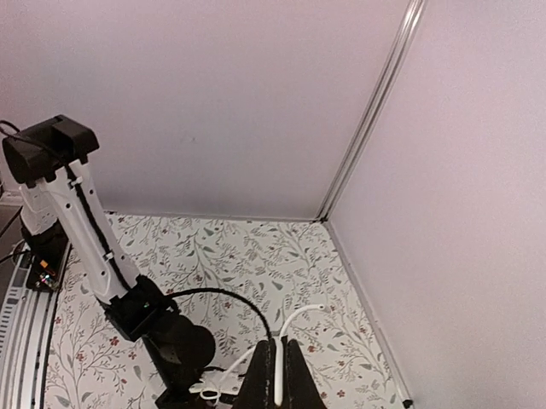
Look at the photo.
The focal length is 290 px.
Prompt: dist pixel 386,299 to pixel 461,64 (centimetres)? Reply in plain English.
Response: I'd say 55.8 cm.

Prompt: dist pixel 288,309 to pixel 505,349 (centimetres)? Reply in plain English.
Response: I'd say 45.7 cm.

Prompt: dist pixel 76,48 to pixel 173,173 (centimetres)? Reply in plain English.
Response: I'd say 40.3 cm.

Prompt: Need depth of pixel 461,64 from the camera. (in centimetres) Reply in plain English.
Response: Pixel 461,64 sits about 45.5 cm away.

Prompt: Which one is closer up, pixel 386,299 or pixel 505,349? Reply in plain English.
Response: Pixel 505,349 is in front.

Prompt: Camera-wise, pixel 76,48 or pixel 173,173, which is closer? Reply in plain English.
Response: Should be pixel 76,48.

